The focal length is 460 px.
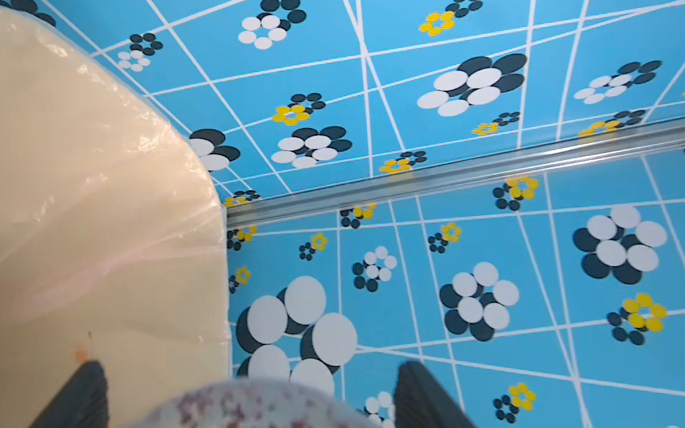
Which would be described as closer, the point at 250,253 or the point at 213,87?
the point at 213,87

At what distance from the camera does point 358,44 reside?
53.1cm

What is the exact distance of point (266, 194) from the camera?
0.902 m

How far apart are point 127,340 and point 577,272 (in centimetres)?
70.1

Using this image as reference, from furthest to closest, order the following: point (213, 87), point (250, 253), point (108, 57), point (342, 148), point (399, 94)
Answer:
point (250, 253) > point (342, 148) > point (399, 94) > point (213, 87) > point (108, 57)

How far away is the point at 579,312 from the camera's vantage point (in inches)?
30.92

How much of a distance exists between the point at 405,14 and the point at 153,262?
371 mm

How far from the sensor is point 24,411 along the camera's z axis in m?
0.267

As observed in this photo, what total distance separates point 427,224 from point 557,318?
217 millimetres

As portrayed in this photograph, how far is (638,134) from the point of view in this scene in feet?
2.664

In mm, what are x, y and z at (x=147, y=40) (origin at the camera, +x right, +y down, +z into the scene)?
(-217, -182, 467)

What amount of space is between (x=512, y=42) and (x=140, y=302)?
497mm

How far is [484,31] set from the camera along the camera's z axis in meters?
0.544

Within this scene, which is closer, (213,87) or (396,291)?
(213,87)

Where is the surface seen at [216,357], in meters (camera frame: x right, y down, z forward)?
(-0.072, 0.074, 0.266)

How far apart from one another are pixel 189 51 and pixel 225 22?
6.4 centimetres

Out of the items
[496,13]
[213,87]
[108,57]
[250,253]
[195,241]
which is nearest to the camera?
[195,241]

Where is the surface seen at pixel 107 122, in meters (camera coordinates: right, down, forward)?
(-0.117, -0.042, 0.208)

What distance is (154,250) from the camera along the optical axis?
27.5 centimetres

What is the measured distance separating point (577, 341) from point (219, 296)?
64.5 cm

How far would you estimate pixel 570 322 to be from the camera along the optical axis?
0.784m

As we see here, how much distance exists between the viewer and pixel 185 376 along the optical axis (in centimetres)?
26.3

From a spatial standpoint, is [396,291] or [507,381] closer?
[507,381]
